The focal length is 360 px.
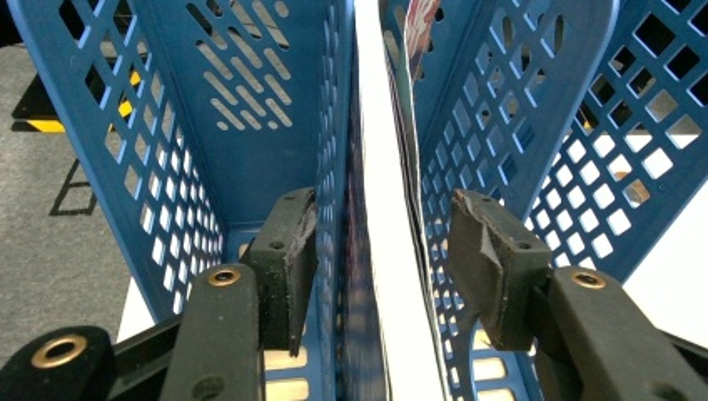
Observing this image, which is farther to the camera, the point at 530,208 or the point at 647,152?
the point at 647,152

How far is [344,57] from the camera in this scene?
0.373 feet

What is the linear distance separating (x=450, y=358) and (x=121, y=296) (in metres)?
0.934

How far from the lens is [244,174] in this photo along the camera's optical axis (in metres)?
0.280

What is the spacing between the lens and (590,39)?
12.2 cm

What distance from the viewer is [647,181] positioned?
0.191m

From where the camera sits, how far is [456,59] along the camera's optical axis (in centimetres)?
21.5

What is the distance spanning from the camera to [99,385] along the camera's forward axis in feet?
0.170

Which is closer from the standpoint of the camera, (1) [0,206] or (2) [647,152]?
(2) [647,152]

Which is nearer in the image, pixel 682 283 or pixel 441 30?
pixel 441 30

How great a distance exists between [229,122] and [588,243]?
245 millimetres

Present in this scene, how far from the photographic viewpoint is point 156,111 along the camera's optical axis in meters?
0.173

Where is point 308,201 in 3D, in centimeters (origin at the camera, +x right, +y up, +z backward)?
(-1.2, 0.0, -9.6)

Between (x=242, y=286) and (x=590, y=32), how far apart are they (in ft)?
0.444

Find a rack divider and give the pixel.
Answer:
(334, 167)

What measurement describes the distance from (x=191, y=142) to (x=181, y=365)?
0.674 ft

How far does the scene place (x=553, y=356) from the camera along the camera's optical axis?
68 mm

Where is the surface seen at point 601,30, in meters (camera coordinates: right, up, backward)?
(0.081, 0.055, -0.117)
